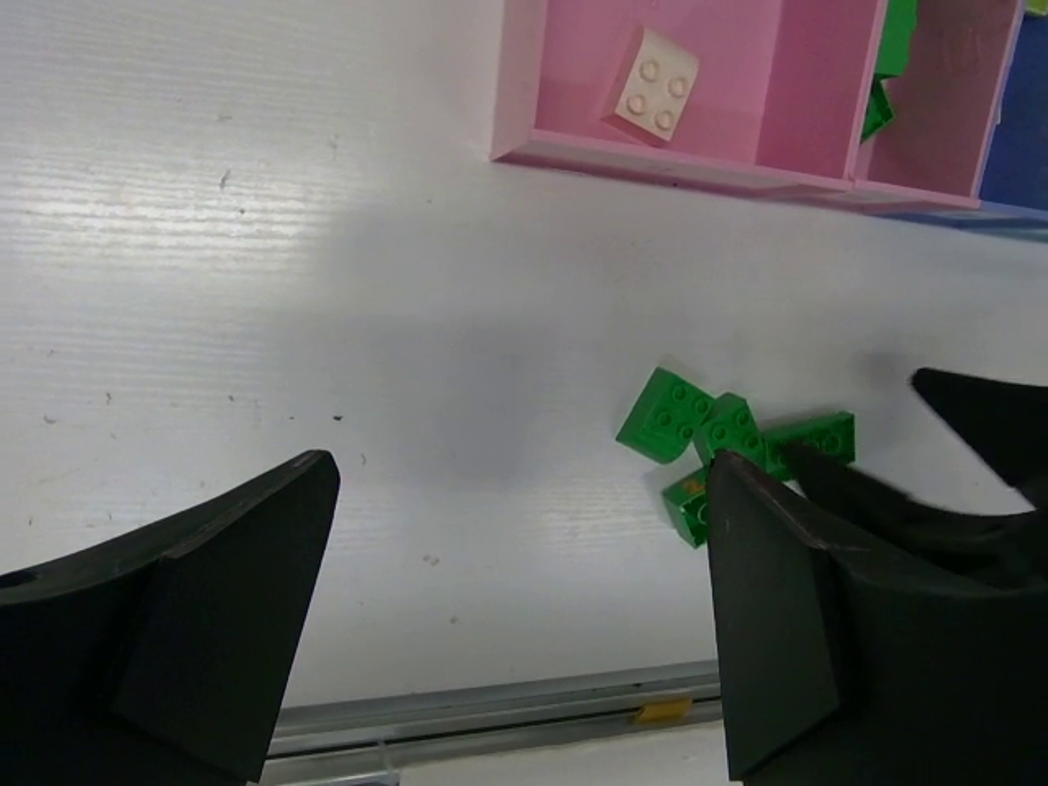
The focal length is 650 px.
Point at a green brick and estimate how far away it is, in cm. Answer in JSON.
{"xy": [831, 433], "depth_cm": 38.6}
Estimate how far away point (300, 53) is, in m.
0.278
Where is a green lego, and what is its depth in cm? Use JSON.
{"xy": [664, 421], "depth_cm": 34.4}
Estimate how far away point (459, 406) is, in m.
0.333
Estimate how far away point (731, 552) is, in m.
0.119
